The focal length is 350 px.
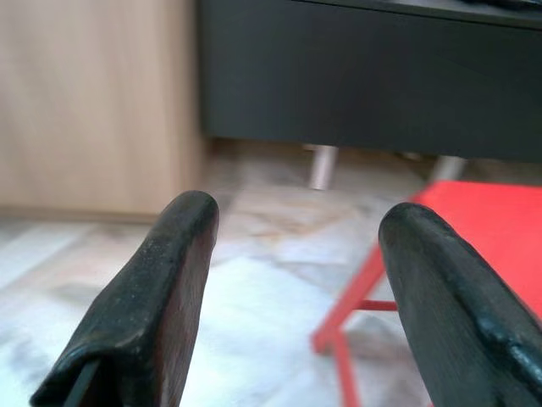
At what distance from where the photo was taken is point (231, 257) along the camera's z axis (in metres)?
0.885

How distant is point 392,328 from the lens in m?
0.779

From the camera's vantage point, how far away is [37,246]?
33.12 inches

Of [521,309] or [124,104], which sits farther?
[124,104]

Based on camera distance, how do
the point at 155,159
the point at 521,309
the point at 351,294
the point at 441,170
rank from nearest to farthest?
1. the point at 521,309
2. the point at 351,294
3. the point at 155,159
4. the point at 441,170

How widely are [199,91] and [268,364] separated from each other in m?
0.631

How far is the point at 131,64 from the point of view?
61.0cm

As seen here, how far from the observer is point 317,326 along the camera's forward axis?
76.5cm

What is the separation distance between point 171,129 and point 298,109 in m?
0.329

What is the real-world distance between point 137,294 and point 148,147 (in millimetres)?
721

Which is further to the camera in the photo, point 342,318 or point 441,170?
point 441,170

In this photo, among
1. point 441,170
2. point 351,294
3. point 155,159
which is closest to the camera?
point 351,294

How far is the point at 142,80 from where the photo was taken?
2.064ft

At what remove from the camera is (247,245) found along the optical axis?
0.923 metres

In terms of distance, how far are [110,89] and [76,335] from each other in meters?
0.681

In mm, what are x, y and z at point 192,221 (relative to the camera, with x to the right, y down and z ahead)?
(-19, 5, 83)

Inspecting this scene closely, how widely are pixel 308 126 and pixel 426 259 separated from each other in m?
0.848

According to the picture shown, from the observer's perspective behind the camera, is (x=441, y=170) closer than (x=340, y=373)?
No

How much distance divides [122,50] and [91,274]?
1.650 feet

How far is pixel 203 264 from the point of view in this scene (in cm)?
9.1

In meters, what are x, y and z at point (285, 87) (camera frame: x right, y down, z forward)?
(0.034, -0.278, 0.837)

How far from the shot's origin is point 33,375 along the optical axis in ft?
2.035

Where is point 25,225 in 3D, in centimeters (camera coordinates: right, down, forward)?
(-63.1, 5.7, 88.6)
